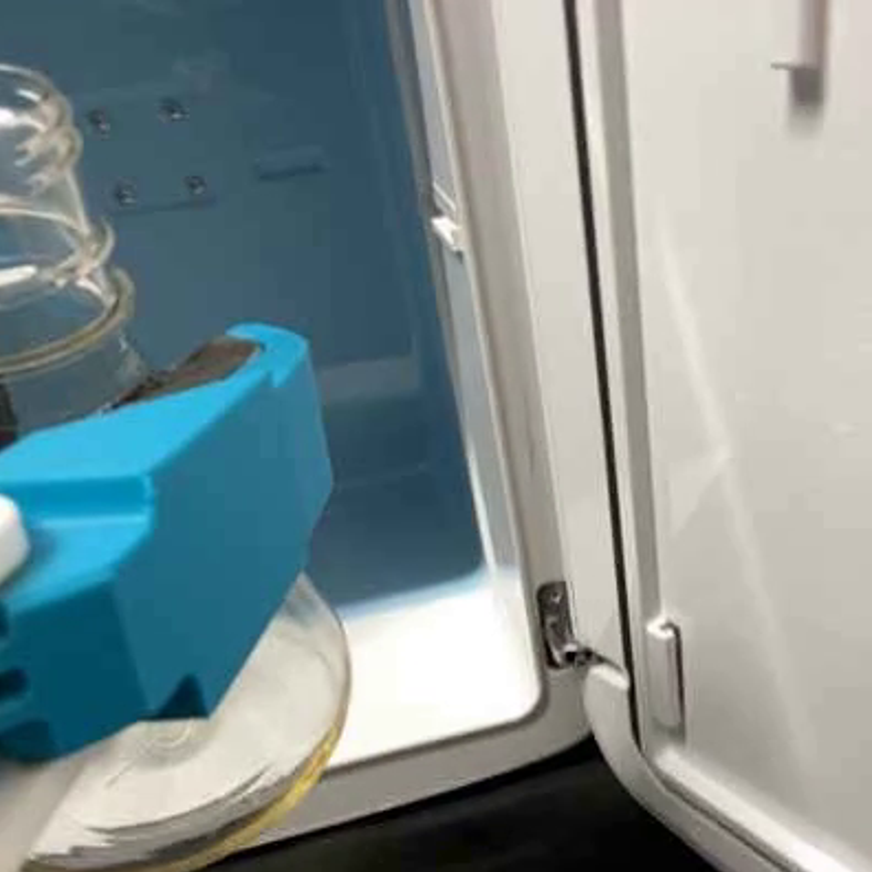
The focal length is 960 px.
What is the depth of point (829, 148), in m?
0.17
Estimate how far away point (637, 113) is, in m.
0.21
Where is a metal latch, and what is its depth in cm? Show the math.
Position in the image: (553, 600)
Edge pixels: (540, 585), (576, 668)
Apparent size = √((576 - 540)² + (668 - 585)²) = 90 px
Real size ≈ 2.8 cm
Depth = focal length · real size / apparent size = 960 · 2.8 / 90 = 29.9 cm
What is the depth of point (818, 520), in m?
0.20
